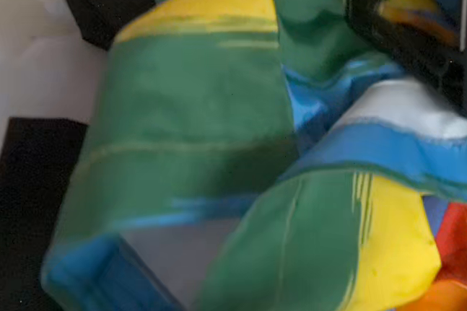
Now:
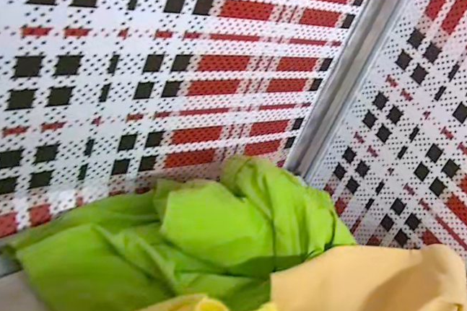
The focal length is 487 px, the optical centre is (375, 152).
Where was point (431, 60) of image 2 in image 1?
out of view
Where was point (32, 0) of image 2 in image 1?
out of view
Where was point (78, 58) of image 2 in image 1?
out of view
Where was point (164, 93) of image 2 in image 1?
out of view
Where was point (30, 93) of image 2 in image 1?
out of view
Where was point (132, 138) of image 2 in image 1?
out of view
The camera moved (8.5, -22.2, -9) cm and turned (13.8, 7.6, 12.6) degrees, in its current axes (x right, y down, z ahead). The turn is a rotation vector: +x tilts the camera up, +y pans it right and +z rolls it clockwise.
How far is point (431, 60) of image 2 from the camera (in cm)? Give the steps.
Match in image 1: out of view, so can't triangulate
Depth by eye ≈ 65.3 cm
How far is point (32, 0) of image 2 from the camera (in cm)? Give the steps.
Match in image 1: out of view, so can't triangulate
Depth by eye ≈ 35.9 cm
